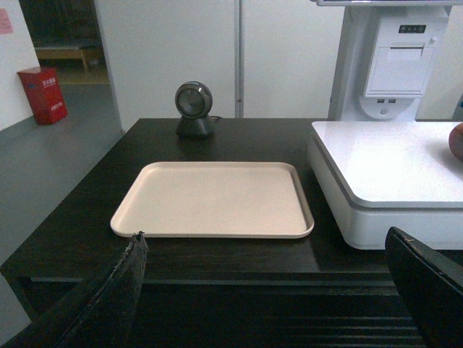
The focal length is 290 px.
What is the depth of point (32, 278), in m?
0.39
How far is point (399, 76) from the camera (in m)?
0.57
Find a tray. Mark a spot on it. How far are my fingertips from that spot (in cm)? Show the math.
Where the fingertips would meet: pixel (264, 245), depth ≈ 10.0 cm
Tray: pixel (219, 199), depth ≈ 49.9 cm
Ahead = object depth - fingertip depth = 49.9 - 10.0 = 39.9 cm
Right of the fingertips ≈ -4.2 cm
Down from the fingertips ≈ 1.2 cm
Distance = √(ahead² + right² + down²) = √(39.9² + (-4.2)² + 1.2²) = 40.1 cm
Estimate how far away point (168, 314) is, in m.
0.39
